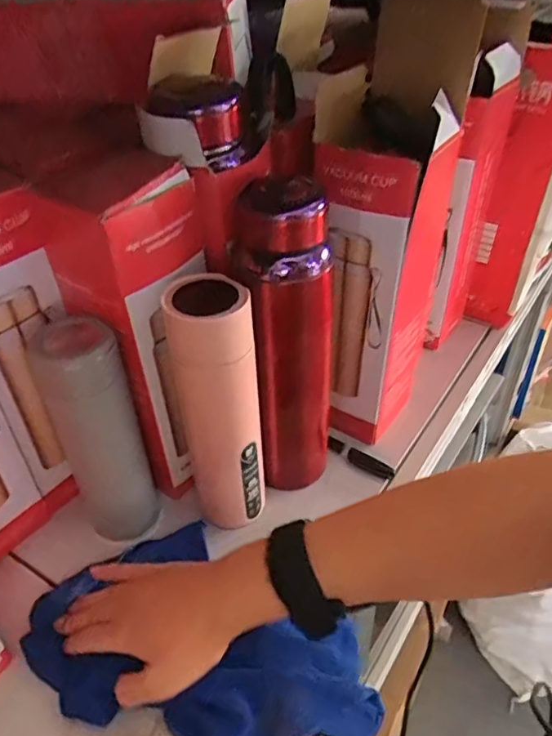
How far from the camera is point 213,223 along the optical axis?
44.1 centimetres

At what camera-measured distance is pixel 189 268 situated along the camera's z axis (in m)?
0.460

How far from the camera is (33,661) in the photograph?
432mm

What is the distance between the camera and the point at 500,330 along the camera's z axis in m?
0.757

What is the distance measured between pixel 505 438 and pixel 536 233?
0.691m

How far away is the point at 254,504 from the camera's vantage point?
1.720 ft

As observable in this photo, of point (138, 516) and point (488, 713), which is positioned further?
point (488, 713)

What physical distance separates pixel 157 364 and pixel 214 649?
21.5 cm

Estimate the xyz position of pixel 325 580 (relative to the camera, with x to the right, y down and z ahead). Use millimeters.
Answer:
(32, 139, 369)

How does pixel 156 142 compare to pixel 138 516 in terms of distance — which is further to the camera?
pixel 138 516

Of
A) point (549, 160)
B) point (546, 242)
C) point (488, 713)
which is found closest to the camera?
point (549, 160)

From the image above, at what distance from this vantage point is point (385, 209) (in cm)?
45.8

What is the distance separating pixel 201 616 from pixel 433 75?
503 millimetres

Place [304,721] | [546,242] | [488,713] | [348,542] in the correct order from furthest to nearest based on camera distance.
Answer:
[488,713], [546,242], [304,721], [348,542]

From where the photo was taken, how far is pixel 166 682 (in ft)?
1.221

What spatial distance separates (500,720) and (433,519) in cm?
120.1

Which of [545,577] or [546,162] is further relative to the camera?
[546,162]

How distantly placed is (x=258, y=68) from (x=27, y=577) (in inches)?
18.87

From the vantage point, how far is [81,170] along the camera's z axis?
0.477 metres

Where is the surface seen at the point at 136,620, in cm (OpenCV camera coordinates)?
(-10.0, 18.1, 40.0)

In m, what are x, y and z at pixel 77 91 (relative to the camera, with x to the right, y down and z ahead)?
(-0.176, -0.246, 0.519)

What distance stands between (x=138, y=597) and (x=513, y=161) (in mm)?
556

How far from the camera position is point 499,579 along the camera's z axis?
333mm
